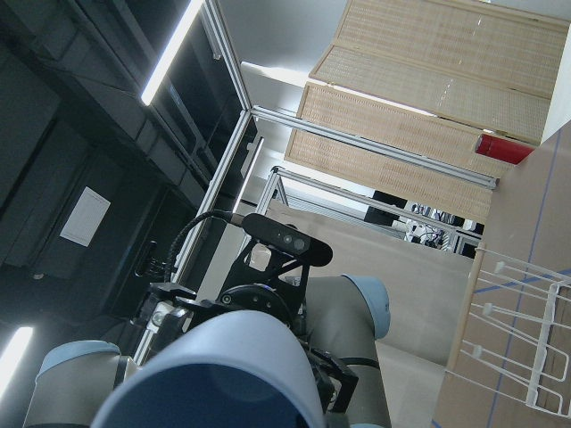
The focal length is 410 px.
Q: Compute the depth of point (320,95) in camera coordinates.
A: 196 cm
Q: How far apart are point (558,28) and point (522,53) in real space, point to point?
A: 25 cm
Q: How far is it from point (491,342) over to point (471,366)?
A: 11 cm
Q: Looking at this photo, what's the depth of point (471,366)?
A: 108 cm
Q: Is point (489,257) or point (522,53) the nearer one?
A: Point (489,257)
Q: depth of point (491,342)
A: 101 cm
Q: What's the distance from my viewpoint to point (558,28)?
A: 211 cm
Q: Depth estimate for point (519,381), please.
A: 75 cm
